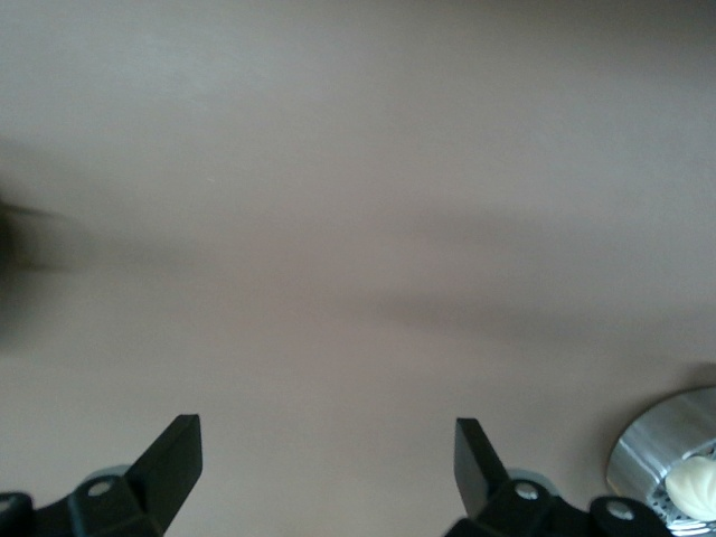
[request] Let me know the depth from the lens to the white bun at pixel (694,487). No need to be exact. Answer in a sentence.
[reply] The estimated depth of the white bun at pixel (694,487) from the camera is 21 inches.
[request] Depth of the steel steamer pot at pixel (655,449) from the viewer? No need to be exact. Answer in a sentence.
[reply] The distance from the camera to the steel steamer pot at pixel (655,449) is 20 inches.
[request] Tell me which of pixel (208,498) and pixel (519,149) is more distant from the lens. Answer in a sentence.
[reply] Between pixel (208,498) and pixel (519,149), the one lying at greater depth is pixel (208,498).
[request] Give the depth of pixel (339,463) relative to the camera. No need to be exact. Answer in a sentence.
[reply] The range from the camera to pixel (339,463) is 23 inches.
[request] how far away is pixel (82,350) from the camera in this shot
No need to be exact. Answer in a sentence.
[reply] The depth of pixel (82,350) is 21 inches.
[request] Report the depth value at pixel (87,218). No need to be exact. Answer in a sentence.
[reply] The camera is separated from pixel (87,218) by 19 inches.
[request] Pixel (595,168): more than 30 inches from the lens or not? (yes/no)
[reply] No
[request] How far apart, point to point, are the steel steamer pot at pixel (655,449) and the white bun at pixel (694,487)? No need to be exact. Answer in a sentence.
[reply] Going straight from the steel steamer pot at pixel (655,449) to the white bun at pixel (694,487) covers 4 inches.
